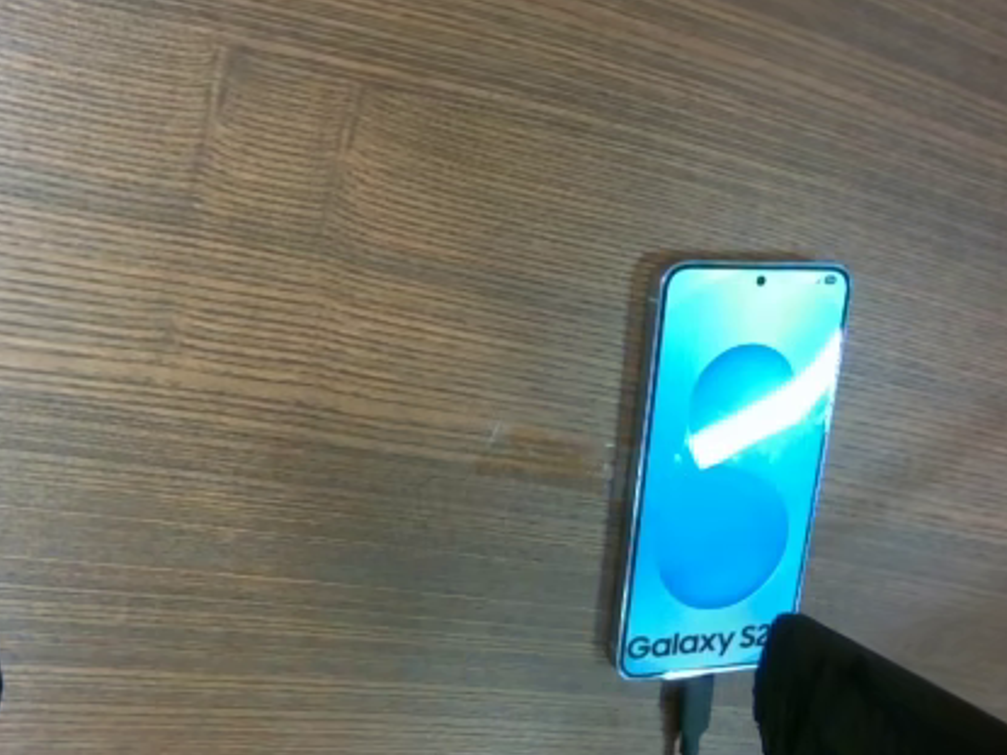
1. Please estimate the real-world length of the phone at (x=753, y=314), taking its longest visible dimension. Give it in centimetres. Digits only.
14.5
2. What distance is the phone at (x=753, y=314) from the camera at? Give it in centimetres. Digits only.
25.1
